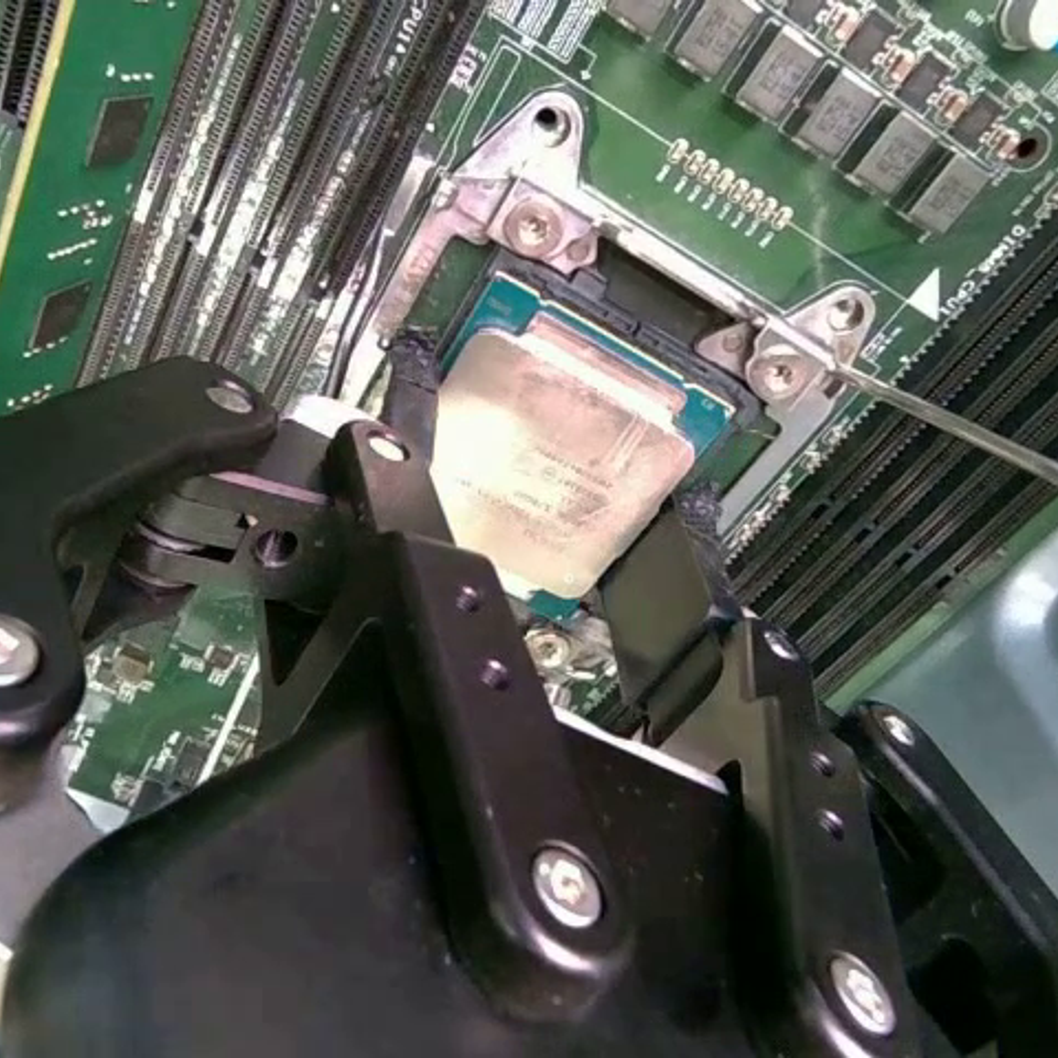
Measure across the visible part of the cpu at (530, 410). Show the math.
True span ≈ 4.5 cm
Endpoints: (452, 342), (651, 516)
Span in the image = sqrt((651 - 452)^2 + (516 - 342)^2) = 264 px
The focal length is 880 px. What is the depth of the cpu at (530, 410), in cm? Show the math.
Depth = focal length * true span / span in the image = 880 * 4.5 / 264 = 15.0 cm
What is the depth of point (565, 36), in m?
0.12
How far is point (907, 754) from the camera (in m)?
0.11
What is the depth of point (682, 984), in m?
0.07
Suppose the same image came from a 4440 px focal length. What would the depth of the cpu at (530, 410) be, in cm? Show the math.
Depth = focal length * true span / span in the image = 4440 * 4.5 / 264 = 75.7 cm
